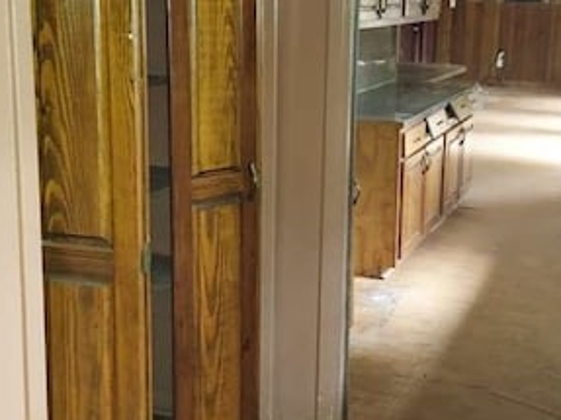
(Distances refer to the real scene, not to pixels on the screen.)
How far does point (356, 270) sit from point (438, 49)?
870 cm

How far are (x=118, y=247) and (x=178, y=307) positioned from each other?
0.69 meters

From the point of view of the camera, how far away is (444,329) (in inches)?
157

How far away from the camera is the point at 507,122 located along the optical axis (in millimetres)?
9643

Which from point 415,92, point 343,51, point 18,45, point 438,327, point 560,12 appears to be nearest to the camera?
point 18,45

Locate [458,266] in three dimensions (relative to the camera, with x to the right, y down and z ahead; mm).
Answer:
(1008, 317, 4837)

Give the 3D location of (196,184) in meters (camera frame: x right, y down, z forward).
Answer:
(-0.23, -0.07, 2.35)

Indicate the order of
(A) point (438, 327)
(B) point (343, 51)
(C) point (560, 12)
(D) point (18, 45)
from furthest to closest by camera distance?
(C) point (560, 12), (A) point (438, 327), (B) point (343, 51), (D) point (18, 45)

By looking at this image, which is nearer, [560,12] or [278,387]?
[278,387]

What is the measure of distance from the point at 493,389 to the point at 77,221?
2.20 meters

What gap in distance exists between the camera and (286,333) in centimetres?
294

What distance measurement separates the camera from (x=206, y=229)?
94.9 inches

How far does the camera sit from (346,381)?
9.83 ft

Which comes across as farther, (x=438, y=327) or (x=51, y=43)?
(x=438, y=327)

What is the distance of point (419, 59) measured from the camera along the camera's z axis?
340 inches

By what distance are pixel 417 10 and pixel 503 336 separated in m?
2.59

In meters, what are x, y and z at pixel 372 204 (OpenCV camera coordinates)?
(0.49, -0.03, 4.51)

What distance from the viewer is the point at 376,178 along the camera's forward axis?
4.47 meters

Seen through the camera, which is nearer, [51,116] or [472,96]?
[51,116]

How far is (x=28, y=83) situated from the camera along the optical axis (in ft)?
5.13

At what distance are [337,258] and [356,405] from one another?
0.73 meters

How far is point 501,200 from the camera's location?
6.25 m

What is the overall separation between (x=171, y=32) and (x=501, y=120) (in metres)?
8.12
